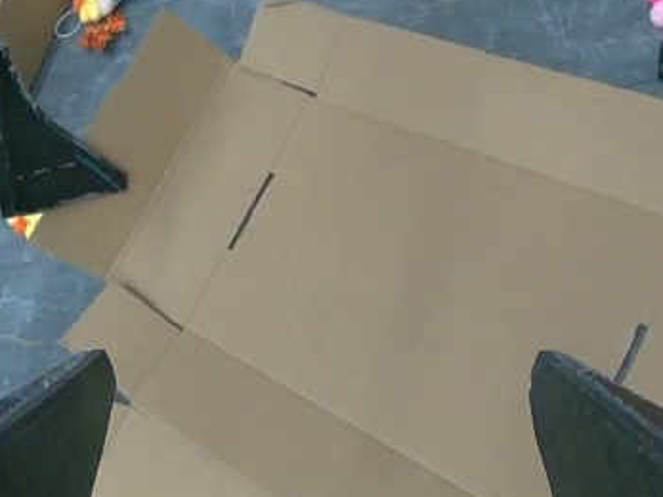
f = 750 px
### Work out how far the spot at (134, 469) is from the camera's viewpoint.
46.7 centimetres

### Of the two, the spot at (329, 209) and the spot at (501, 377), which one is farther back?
the spot at (329, 209)

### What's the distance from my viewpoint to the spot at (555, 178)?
43.7 centimetres

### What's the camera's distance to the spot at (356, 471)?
41.4 centimetres

